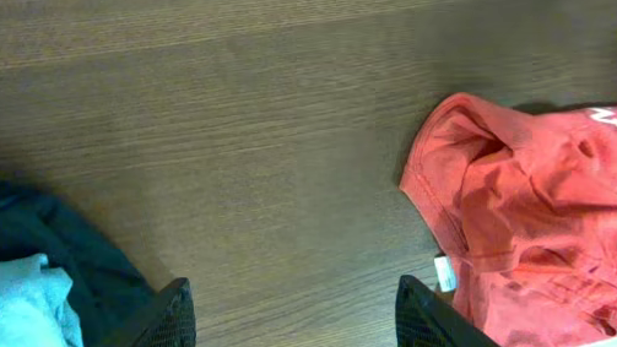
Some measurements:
The depth of pixel (106, 39) is 33.3 cm.
Pixel (499, 34) is at a depth of 39.3 cm.
From the lens, pixel (599, 26) is about 41.1 cm away.
Pixel (207, 286) sits 35.3 cm from the camera.
From where the picture was taken, pixel (42, 303) is about 25.2 cm away.
